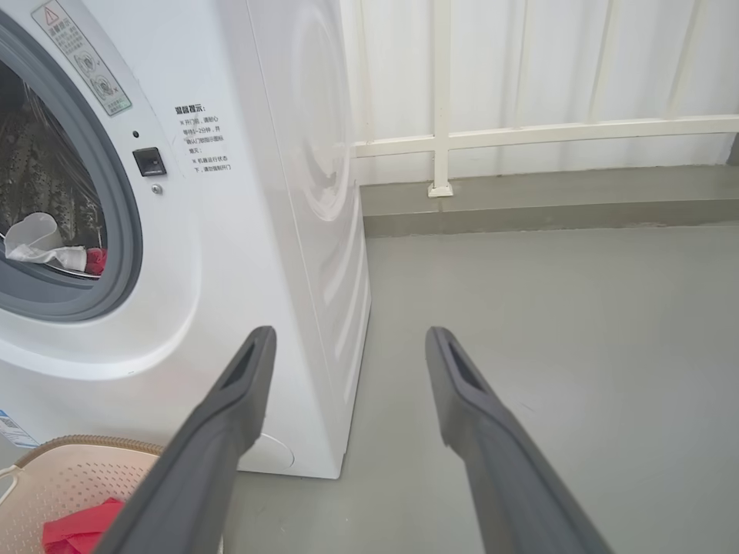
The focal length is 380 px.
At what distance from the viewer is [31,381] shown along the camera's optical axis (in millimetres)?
451

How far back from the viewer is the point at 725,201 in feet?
3.352

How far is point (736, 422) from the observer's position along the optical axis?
554 millimetres

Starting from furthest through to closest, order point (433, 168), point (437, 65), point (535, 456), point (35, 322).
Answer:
1. point (433, 168)
2. point (437, 65)
3. point (35, 322)
4. point (535, 456)

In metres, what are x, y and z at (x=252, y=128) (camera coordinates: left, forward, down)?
(0.083, 0.267, -0.104)

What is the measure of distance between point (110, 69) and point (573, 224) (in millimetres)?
1115

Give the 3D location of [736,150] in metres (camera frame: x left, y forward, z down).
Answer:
(-1.059, 1.155, -0.366)

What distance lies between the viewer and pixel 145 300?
377 millimetres

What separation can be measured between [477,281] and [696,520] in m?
0.579

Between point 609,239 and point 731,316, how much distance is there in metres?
0.341

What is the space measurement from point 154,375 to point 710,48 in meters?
1.462

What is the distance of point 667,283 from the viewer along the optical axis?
0.853m

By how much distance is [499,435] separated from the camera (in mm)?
72

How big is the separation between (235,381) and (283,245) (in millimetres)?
244

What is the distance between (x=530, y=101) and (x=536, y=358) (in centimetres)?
80.0

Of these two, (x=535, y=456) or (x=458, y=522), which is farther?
(x=458, y=522)

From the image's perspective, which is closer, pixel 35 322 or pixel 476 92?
pixel 35 322

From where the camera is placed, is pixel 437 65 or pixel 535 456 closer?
pixel 535 456

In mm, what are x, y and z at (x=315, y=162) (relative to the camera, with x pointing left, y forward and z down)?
(60, 426, -126)

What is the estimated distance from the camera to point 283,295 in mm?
329

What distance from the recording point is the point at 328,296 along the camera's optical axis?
1.538 feet

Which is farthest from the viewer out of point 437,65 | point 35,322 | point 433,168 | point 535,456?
point 433,168

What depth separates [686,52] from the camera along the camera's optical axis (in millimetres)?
1039
